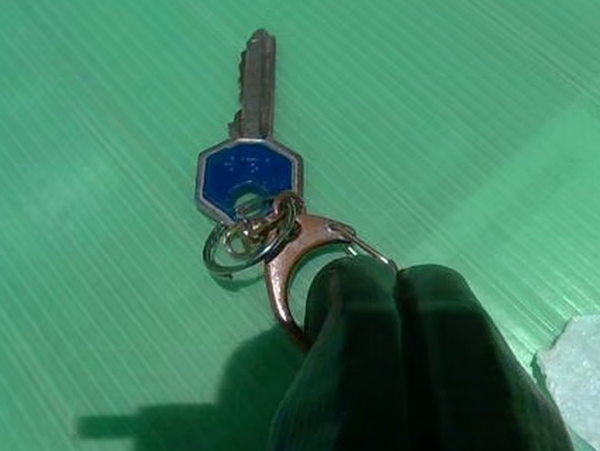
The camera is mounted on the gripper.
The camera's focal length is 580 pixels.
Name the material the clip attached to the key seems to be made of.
Shiny metal

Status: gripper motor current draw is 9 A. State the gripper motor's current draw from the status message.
The gripper motor's current draw is 9 A.

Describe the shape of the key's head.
The key's head is an angular polygon with several straight sides.

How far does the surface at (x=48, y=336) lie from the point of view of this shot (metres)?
Looks like 0.128 meters.

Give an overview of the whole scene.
A key with a blue head lies on a green surface with fine diagonal streaks, joined by rings to a curved clip. Dark gripper fingers reach in from the bottom over the clip and cast a shadow to the left. A pale, rough-edged object is partly visible at the right edge.

